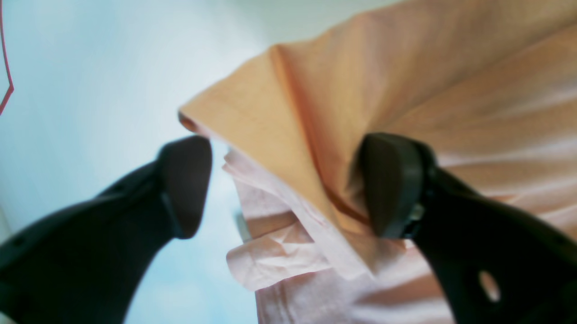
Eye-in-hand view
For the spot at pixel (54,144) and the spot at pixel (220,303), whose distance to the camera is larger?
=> The spot at pixel (54,144).
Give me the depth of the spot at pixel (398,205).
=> 7.5 centimeters.
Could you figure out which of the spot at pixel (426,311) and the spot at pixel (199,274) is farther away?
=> The spot at pixel (199,274).
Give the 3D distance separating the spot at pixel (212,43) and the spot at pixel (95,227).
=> 12.8 centimeters.
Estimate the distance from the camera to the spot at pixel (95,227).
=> 5.8 centimeters.
